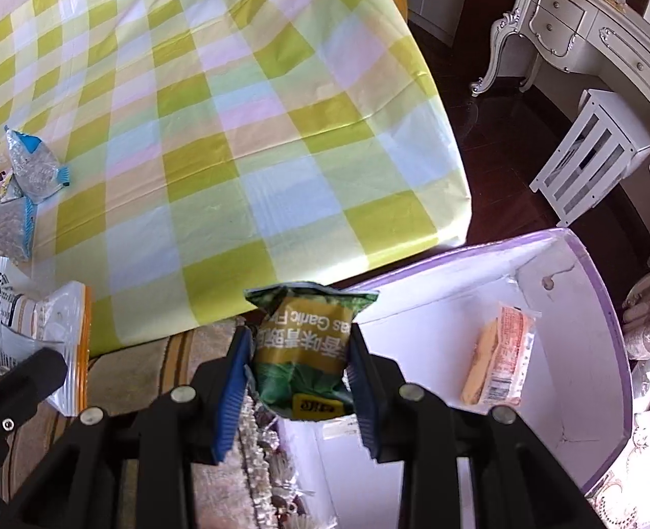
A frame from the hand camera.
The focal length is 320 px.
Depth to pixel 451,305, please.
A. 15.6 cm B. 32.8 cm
B

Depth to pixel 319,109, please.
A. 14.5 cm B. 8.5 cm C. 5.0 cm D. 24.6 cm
D

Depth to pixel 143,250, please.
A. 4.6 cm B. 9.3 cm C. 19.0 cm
C

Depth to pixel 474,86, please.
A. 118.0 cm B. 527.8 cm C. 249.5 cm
A

